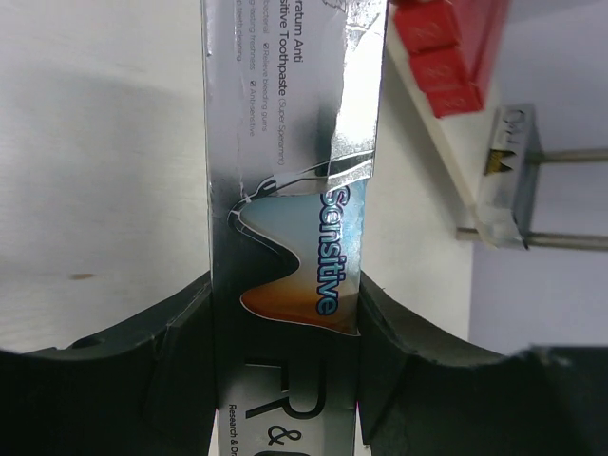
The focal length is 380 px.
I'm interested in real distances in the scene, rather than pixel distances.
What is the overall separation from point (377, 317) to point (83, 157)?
185 millimetres

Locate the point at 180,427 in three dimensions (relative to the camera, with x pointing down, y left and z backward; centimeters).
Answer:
(4.5, 2.8, -8.5)

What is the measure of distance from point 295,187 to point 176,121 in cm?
17.7

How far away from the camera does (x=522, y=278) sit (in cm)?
73.5

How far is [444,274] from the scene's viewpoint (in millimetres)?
630

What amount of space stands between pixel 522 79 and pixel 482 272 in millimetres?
389

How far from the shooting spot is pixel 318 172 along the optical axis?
9.3cm

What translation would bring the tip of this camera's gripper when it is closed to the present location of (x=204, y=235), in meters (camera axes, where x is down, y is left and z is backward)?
(-0.015, 0.064, -0.114)

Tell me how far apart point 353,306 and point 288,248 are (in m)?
0.025

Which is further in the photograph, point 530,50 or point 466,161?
point 530,50

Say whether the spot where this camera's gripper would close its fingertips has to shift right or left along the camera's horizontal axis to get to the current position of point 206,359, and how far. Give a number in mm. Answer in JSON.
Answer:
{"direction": "left", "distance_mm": 22}

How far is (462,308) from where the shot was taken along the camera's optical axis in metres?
0.717

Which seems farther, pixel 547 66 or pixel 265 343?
pixel 547 66

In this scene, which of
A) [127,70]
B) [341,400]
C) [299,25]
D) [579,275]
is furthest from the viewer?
[579,275]

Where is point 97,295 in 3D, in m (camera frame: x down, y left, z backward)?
(0.036, 0.117, -0.211)

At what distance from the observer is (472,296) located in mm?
796

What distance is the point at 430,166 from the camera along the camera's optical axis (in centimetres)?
55.1

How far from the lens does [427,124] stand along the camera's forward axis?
40.8 cm

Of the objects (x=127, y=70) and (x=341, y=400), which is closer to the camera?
(x=341, y=400)

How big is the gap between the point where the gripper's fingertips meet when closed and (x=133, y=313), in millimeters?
130

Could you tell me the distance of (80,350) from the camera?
65 millimetres

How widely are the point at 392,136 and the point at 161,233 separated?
322mm

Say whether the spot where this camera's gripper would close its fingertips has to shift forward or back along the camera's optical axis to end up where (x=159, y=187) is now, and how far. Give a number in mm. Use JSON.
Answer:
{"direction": "forward", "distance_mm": 85}

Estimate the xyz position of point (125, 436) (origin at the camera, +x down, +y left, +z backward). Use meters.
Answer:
(0.035, 0.030, -0.064)

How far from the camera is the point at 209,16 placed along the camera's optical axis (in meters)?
0.085

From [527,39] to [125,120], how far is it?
783 mm

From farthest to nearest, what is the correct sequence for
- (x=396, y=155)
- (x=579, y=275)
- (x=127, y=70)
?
(x=579, y=275), (x=396, y=155), (x=127, y=70)
